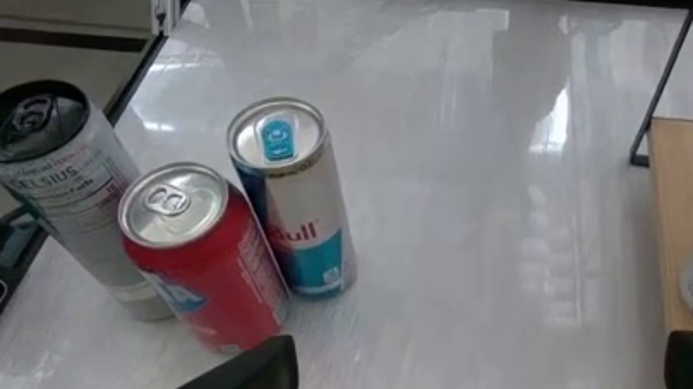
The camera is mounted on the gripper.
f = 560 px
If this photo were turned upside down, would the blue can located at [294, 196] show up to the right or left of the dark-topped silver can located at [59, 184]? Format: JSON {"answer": "left"}
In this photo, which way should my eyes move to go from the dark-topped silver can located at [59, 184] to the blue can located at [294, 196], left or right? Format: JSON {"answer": "right"}
